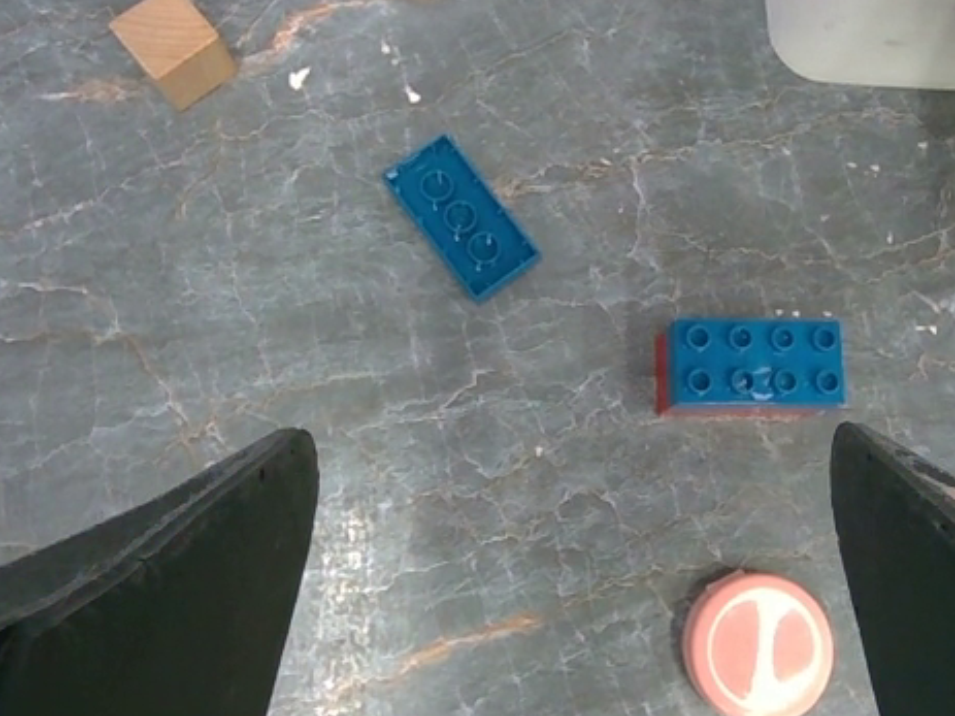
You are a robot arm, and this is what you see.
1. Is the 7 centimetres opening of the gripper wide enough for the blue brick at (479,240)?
yes
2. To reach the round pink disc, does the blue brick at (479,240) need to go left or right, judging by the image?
right
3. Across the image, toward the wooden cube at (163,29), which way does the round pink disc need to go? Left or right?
left
